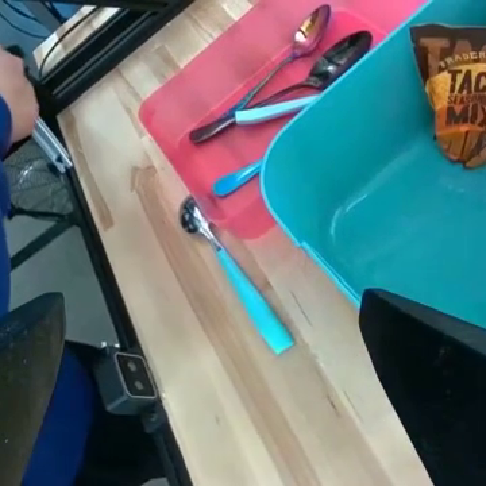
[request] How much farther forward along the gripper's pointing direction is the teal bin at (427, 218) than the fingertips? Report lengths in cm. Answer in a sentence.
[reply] The forward offset of the teal bin at (427, 218) from the gripper's fingertips along the gripper's pointing direction is 23.7 cm.
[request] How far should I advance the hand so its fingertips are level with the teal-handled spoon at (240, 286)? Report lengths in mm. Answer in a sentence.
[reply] Counting only the direction the gripper points, the teal-handled spoon at (240, 286) is ahead of the jaw tips by 260 mm.
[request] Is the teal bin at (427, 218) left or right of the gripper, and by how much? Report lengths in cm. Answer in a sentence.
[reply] The side-to-side move that centers the gripper on the teal bin at (427, 218) is 18.5 cm to the right.
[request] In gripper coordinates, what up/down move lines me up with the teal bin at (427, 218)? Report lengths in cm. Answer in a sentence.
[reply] In gripper coordinates, the vertical correction needed to align with the teal bin at (427, 218) is 5.0 cm down.
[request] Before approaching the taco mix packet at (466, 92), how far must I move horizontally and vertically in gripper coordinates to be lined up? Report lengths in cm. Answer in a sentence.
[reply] To line the gripper up with the taco mix packet at (466, 92) in its own frame, it should move 18.7 cm to the right and 4.6 cm up.
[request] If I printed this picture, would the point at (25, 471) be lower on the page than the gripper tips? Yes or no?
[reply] Yes.
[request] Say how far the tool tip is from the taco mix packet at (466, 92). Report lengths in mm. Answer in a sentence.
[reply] Measured from the fingertips, the taco mix packet at (466, 92) is 296 mm away.
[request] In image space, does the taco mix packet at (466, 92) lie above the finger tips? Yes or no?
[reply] Yes.
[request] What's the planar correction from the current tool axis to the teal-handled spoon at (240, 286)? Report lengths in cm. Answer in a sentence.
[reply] Aligning the claw with the teal-handled spoon at (240, 286) in gripper coordinates takes 4.2 cm to the right and 12.3 cm down.
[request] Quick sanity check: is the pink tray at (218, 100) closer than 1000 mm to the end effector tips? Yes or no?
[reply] yes
